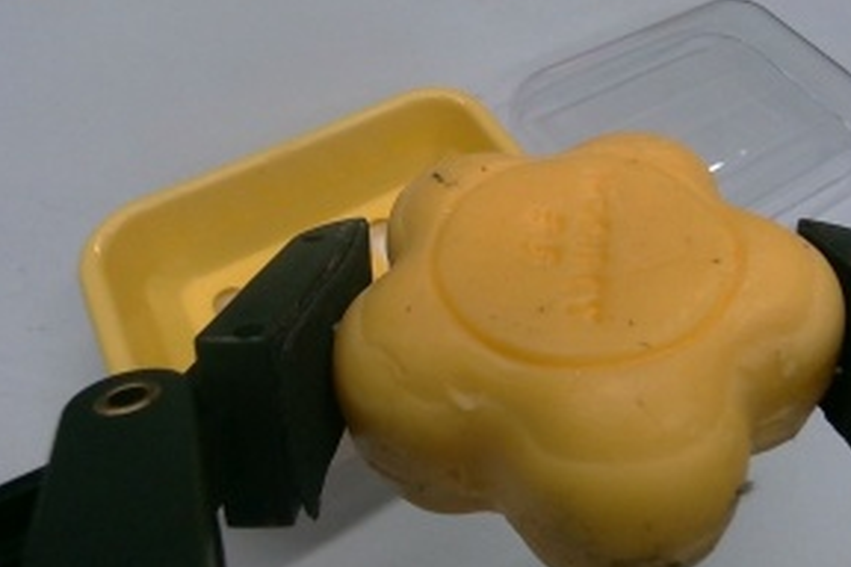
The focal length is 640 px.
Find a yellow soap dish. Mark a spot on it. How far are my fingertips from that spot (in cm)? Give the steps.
Where the fingertips would meet: at (575, 261), depth ≈ 11.2 cm
Yellow soap dish: at (208, 225), depth ≈ 19.8 cm
Ahead = object depth − fingertip depth = 19.8 − 11.2 = 8.6 cm
Right of the fingertips ≈ -10.5 cm
Down from the fingertips ≈ -0.6 cm
Straight-line distance = √(ahead² + right² + down²) = √(8.6² + (-10.5)² + (-0.6)²) = 13.6 cm
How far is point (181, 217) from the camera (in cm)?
19.1
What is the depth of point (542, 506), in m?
0.06
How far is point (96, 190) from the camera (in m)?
0.23
